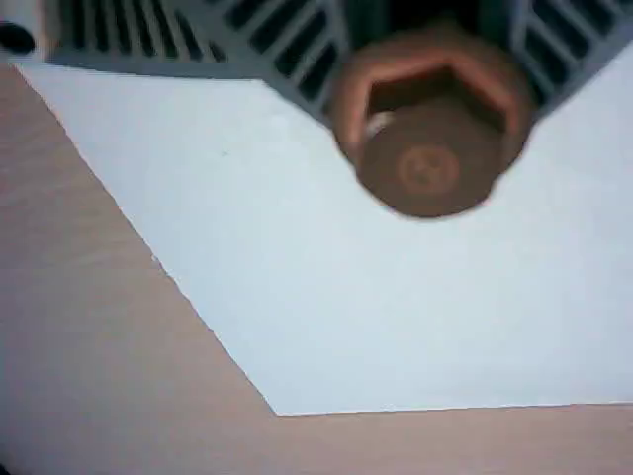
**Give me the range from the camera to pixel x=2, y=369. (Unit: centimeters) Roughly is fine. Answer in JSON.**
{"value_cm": 20}

